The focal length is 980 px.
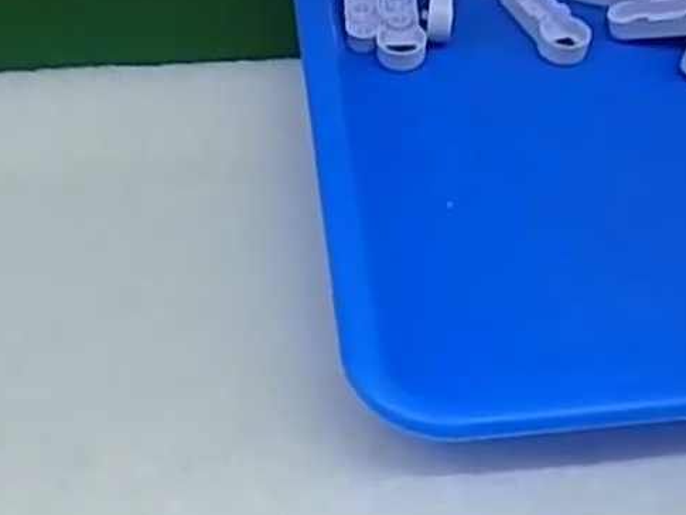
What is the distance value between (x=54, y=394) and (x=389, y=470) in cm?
10.6

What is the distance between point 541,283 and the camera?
0.33 m

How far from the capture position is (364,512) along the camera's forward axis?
0.28m

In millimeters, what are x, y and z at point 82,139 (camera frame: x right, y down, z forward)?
(-97, -44, 361)

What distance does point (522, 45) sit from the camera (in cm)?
39.4

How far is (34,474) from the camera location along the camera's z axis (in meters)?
0.28

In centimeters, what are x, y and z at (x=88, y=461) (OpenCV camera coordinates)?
(-7.5, 6.1, 28.7)

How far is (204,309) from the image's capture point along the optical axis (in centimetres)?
32.1

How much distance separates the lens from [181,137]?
1.195 feet

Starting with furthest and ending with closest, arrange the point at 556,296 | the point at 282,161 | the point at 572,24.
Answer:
1. the point at 572,24
2. the point at 282,161
3. the point at 556,296

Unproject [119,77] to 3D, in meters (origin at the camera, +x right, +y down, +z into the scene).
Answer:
(-0.087, -0.070, 0.378)

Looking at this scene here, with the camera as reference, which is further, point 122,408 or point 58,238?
point 58,238

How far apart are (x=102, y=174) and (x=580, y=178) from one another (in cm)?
17.5

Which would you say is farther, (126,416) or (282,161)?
(282,161)

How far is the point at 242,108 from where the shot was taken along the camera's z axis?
0.37m

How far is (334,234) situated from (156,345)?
6.8cm

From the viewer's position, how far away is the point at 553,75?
0.39m

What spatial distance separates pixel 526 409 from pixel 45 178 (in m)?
0.19

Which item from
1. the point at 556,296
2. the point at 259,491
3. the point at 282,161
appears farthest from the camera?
the point at 282,161

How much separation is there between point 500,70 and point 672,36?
0.224 feet

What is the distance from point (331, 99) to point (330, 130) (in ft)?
0.05

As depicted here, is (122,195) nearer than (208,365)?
No

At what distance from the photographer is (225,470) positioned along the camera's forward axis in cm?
28.5
